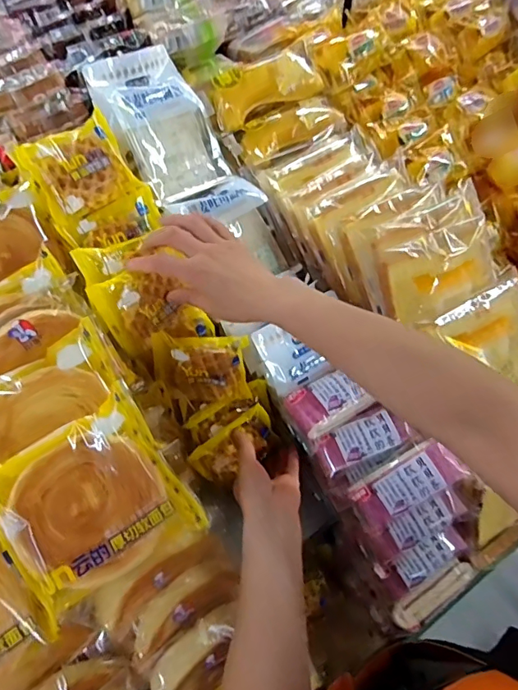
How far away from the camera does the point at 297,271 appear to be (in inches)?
23.87

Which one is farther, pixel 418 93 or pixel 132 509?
pixel 418 93

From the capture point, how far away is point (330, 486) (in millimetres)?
561

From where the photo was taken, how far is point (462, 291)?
54.2 cm

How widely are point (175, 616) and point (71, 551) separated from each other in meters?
0.114

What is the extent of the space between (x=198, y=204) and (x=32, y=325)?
240 millimetres

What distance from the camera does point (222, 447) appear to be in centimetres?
57.0

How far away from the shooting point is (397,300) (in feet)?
1.736

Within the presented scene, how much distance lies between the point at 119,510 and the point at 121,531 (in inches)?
0.75

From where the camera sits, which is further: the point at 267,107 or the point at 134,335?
the point at 267,107

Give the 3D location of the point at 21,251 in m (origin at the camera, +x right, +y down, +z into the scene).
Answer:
(-0.261, -0.102, 0.524)

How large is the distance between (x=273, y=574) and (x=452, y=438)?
0.619 ft

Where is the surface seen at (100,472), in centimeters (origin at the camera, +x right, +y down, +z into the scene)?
(-13.9, 11.2, 41.2)

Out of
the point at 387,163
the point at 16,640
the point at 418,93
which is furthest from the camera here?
the point at 418,93

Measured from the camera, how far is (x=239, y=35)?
29.59 inches

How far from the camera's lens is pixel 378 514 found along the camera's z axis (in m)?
0.518

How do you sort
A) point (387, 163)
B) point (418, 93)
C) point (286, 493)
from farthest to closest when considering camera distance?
point (418, 93), point (387, 163), point (286, 493)

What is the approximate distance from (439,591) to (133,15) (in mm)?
849

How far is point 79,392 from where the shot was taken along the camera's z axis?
45.8 cm

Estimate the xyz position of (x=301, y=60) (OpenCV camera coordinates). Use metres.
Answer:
(0.056, -0.381, 0.670)

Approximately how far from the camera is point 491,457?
1.096 ft

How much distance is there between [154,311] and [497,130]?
0.535m

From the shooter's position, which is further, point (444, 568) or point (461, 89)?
point (461, 89)
